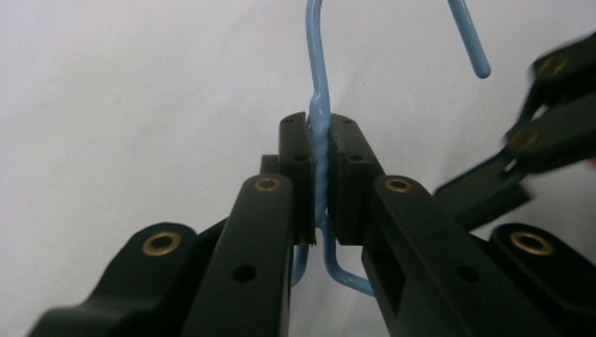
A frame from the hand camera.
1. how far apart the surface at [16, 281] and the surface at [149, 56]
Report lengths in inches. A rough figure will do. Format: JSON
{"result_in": 5}
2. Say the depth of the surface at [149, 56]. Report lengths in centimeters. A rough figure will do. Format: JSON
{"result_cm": 16}
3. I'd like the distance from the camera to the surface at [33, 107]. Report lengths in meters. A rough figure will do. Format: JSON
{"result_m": 0.14}
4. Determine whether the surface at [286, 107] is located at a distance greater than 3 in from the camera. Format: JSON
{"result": true}
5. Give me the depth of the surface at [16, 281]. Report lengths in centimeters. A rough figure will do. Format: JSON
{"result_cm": 12}
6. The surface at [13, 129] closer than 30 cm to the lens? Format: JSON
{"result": true}
